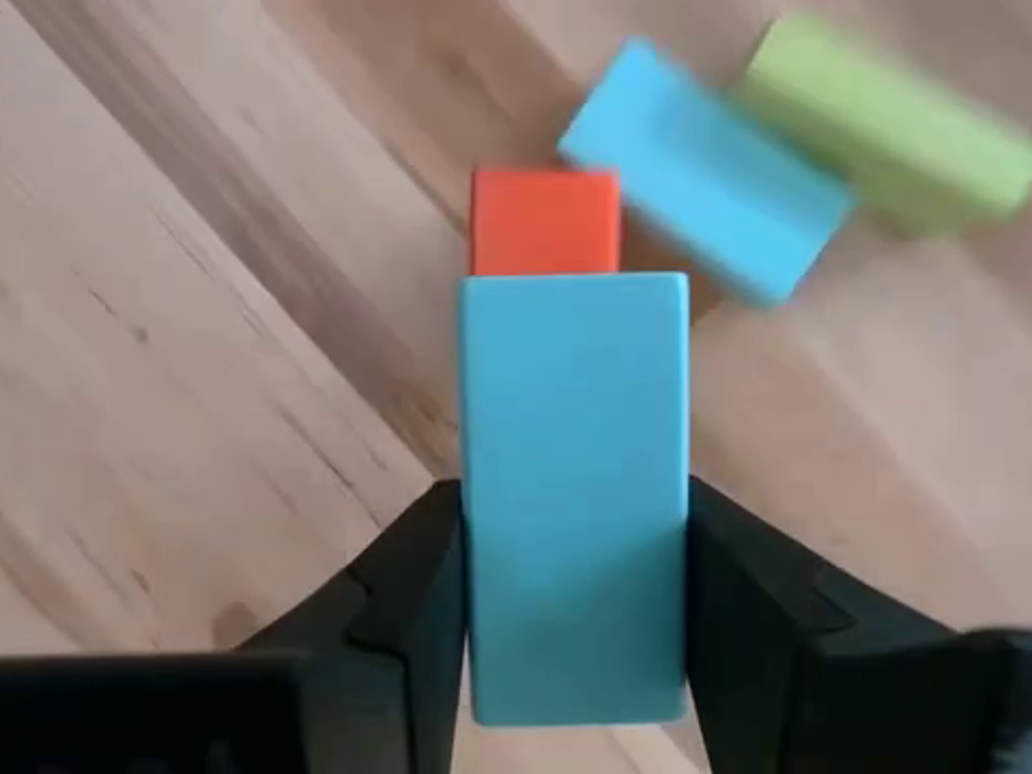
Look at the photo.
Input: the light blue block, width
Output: 2.9 cm wide.
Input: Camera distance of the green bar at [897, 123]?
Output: Estimated at 13.9 cm.
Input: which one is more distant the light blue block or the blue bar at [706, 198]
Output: The farther one is the blue bar.
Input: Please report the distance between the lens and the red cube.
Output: It's about 9.5 cm away.
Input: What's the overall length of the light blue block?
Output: It measures roughly 5.9 cm.
